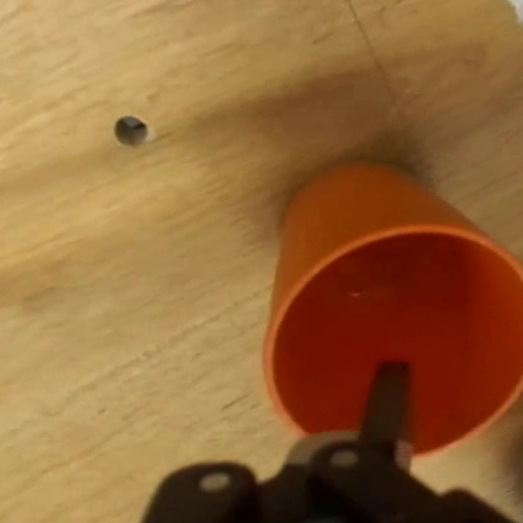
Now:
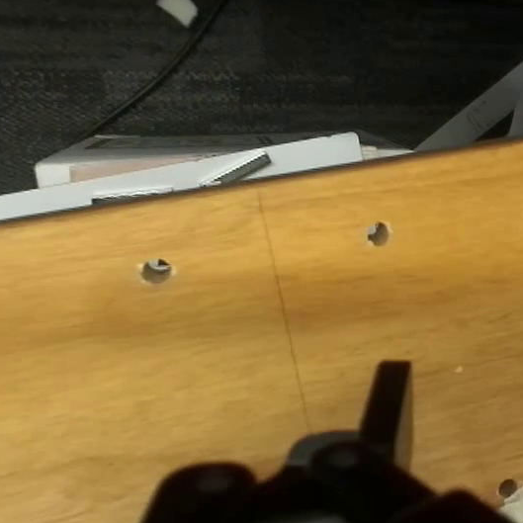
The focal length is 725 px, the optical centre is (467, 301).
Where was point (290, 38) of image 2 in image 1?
out of view
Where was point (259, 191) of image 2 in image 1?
out of view
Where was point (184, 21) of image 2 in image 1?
out of view
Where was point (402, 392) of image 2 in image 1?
on the gripper
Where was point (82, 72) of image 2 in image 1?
out of view
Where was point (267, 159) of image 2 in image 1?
out of view
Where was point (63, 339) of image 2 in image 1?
out of view
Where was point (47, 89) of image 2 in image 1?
out of view
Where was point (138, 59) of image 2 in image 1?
out of view
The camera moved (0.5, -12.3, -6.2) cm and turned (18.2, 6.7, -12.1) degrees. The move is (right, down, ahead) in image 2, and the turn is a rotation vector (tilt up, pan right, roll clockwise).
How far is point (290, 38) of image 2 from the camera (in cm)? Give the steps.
Same point in image 1: out of view, so can't triangulate
Estimated depth ≈ 92.4 cm
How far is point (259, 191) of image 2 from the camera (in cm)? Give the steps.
Same point in image 1: out of view, so can't triangulate
Estimated depth ≈ 26.1 cm
